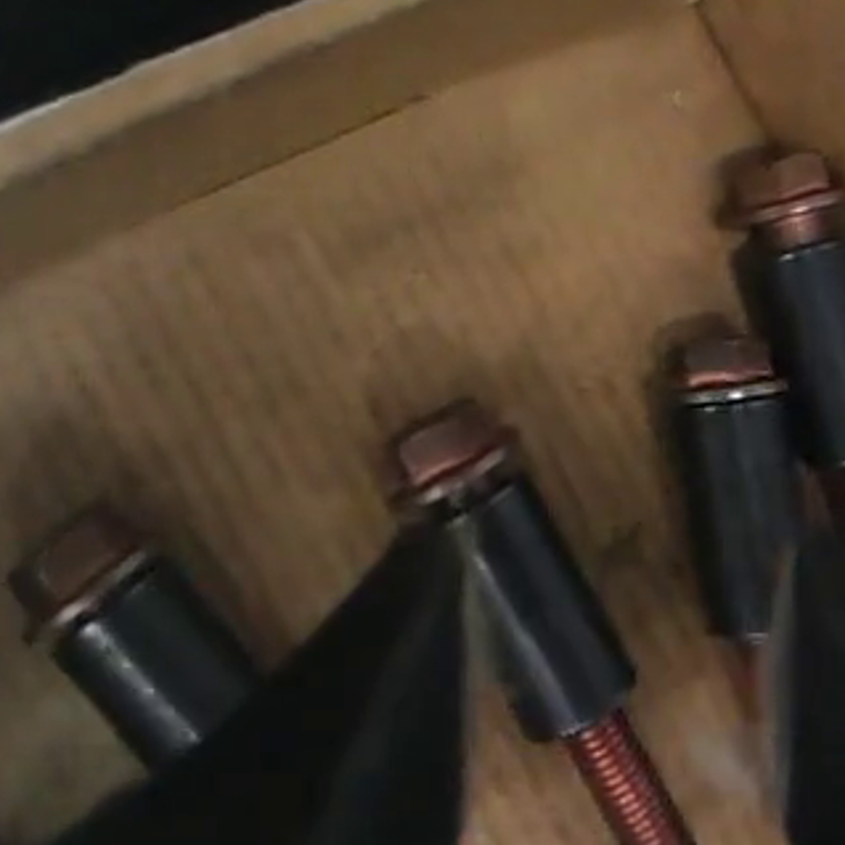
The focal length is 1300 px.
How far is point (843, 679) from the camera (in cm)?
10.1
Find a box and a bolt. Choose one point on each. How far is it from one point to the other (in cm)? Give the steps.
Box: at (170, 295), depth ≈ 18.2 cm
Bolt: at (560, 658), depth ≈ 17.5 cm
Gap across the image ≈ 7.3 cm
Depth gap = 18.2 - 17.5 = 0.7 cm
Total distance = sqrt(gap across the image^2 + depth gap^2) = sqrt(7.3^2 + 0.7^2) = 7.3 cm
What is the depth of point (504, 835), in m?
0.183
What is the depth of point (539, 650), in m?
0.175
